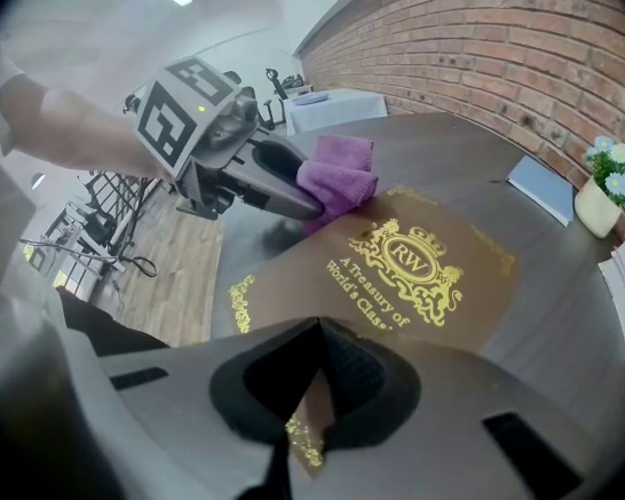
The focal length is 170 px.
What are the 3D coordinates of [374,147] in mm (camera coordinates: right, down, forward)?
(142, -233, 338)

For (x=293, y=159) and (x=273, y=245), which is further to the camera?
(x=273, y=245)

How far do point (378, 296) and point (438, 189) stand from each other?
0.229m

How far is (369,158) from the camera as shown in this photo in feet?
0.429

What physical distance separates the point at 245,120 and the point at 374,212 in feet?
0.517

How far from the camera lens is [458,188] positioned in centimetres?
21.9

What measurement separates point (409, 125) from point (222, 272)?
607 millimetres

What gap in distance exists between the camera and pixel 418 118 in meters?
0.432

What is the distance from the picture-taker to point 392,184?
25.1cm

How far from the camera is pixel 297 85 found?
2.317 metres

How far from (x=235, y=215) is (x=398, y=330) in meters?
0.286

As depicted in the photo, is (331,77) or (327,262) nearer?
(327,262)

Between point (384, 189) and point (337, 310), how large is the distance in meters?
0.213

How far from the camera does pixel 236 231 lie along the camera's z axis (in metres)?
0.259

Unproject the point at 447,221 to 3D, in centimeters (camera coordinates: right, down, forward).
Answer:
(12.9, -2.5, 13.8)

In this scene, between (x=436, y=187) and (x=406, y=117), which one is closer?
(x=436, y=187)

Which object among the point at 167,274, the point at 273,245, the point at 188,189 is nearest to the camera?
the point at 188,189

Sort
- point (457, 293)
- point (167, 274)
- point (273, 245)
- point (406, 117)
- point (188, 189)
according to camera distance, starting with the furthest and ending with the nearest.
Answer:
point (167, 274) > point (406, 117) > point (273, 245) > point (188, 189) > point (457, 293)

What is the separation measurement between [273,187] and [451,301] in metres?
0.167

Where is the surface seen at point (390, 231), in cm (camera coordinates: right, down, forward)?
(7.0, -1.6, 14.5)

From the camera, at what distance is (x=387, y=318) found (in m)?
0.106

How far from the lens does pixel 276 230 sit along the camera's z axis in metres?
0.241

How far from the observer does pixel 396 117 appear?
45.7 centimetres
